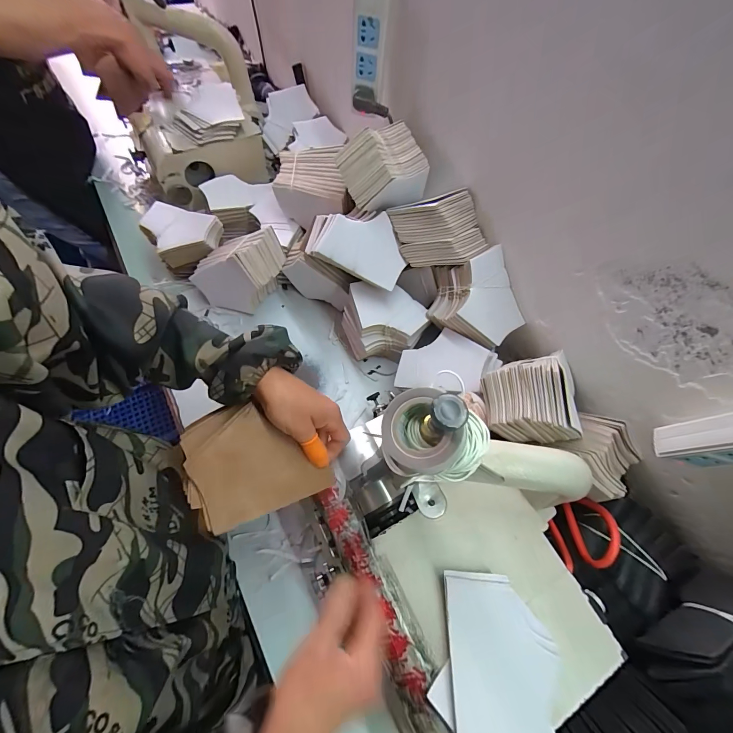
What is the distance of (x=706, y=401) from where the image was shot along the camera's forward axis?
357 millimetres

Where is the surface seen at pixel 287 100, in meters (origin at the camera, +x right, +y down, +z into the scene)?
(-0.175, -0.591, 0.746)

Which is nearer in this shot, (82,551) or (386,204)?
(82,551)

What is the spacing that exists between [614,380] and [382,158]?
1.454 ft

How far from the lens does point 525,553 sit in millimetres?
382

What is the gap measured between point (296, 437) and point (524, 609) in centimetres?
29.2

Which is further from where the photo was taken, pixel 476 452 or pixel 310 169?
pixel 310 169

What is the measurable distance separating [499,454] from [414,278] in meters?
0.392

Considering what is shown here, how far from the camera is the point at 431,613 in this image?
1.125 ft

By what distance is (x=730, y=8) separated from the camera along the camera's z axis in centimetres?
49.6

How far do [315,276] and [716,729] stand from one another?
29.99 inches

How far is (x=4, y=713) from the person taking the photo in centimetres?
15.7

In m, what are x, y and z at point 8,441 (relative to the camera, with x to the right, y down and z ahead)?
(-0.240, 0.050, 0.225)

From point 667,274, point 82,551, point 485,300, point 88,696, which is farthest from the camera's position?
point 485,300

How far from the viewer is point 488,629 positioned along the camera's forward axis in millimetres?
337

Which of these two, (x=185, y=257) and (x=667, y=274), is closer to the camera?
(x=667, y=274)

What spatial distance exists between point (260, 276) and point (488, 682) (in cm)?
60.8

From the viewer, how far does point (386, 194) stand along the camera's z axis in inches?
20.44

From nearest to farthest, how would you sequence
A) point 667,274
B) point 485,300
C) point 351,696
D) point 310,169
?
1. point 351,696
2. point 667,274
3. point 485,300
4. point 310,169

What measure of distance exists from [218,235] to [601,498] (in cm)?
75.6

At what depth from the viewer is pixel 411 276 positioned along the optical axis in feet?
1.998

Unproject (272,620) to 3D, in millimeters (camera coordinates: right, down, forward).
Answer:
(-121, 327, 432)

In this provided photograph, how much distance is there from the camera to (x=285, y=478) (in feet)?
1.154
